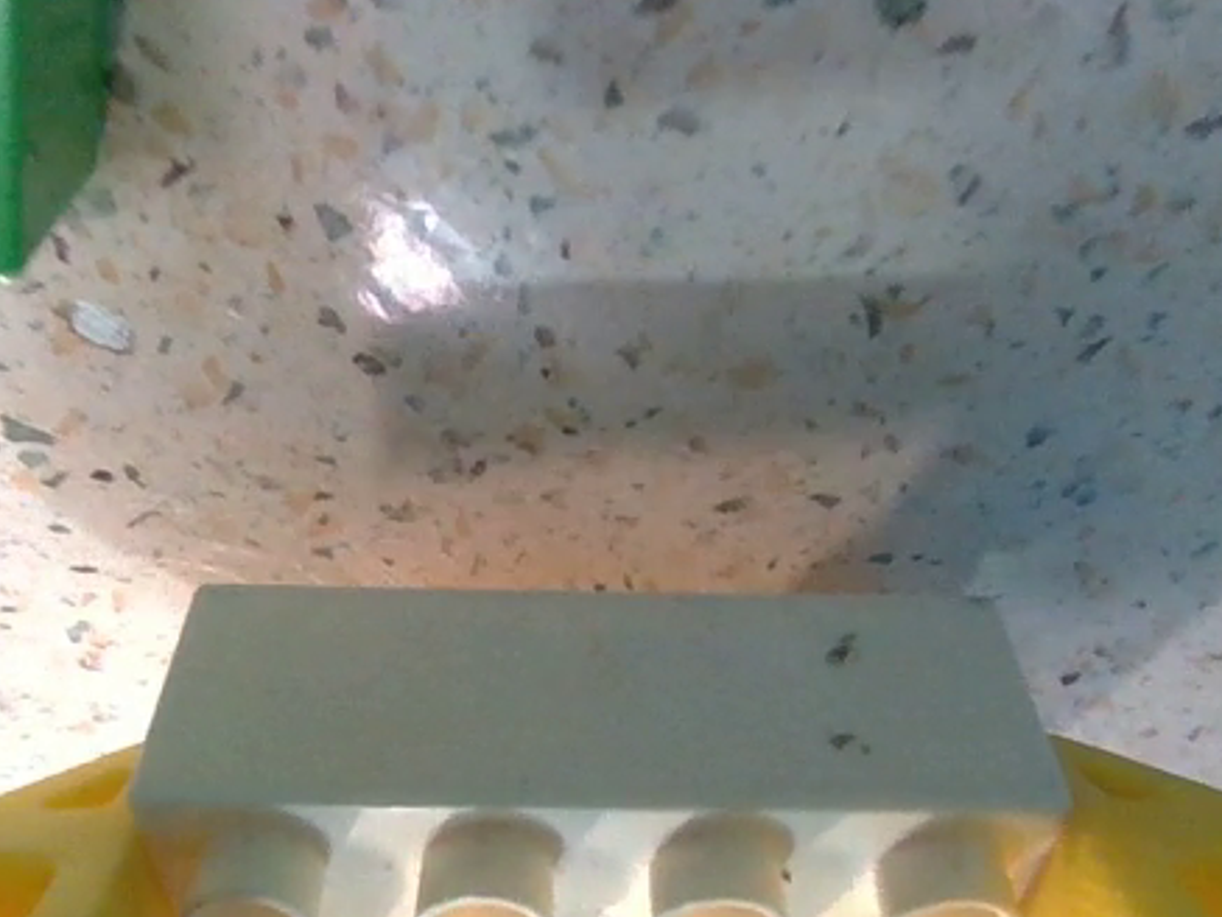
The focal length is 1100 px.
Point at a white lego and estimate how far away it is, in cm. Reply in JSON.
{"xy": [485, 809], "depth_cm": 7.4}
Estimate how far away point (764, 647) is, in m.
0.083
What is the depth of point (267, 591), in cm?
8.7
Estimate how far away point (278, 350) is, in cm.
8.6
